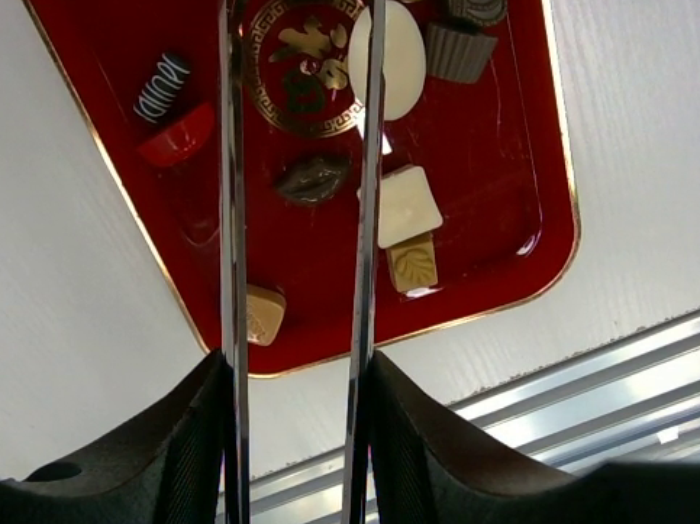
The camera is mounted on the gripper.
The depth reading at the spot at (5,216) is 23.5 cm.
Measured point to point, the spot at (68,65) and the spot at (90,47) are 1.5 cm apart.
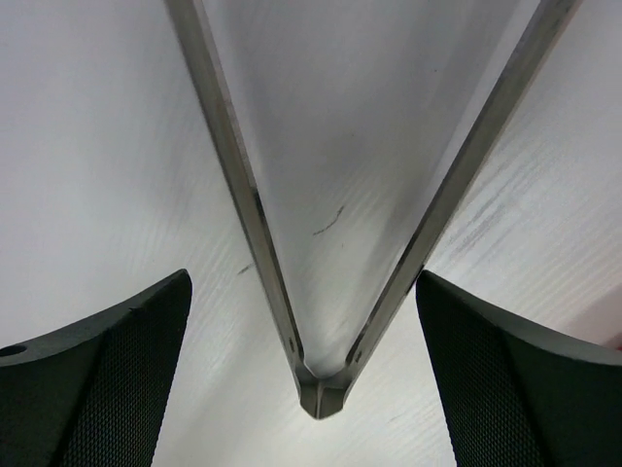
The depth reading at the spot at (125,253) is 18.5 cm.
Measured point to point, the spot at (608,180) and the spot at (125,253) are 20.4 cm apart.
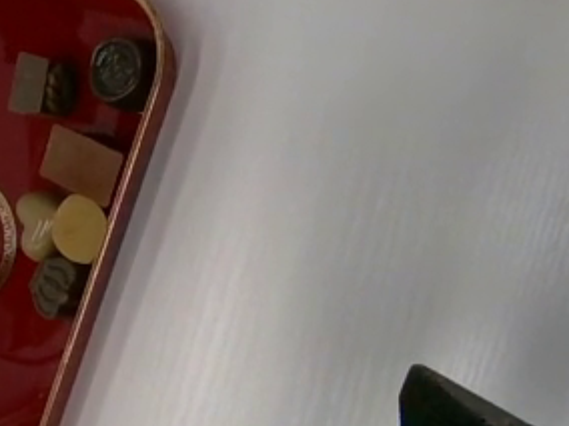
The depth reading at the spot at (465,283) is 24.9 cm.
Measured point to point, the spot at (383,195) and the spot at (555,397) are 8.0 cm apart.
